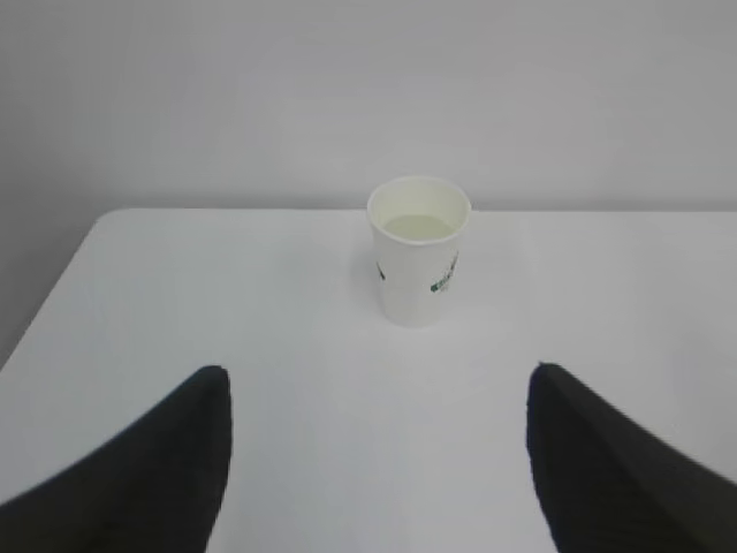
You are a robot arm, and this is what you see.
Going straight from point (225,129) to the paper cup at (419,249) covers 0.29 m.
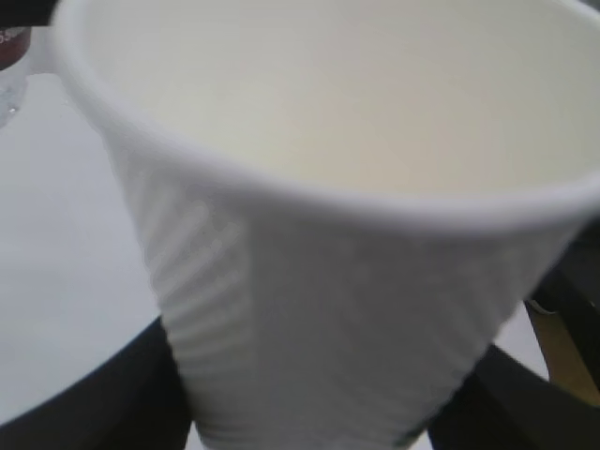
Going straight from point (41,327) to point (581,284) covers 0.36 m.
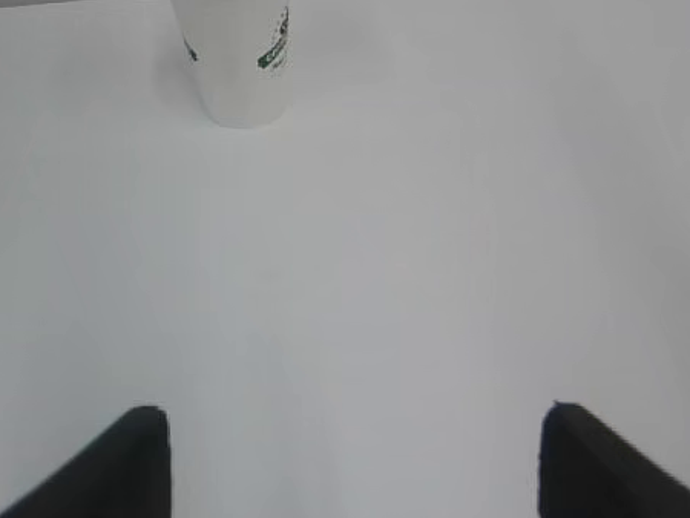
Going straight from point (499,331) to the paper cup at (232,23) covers 0.23 m.
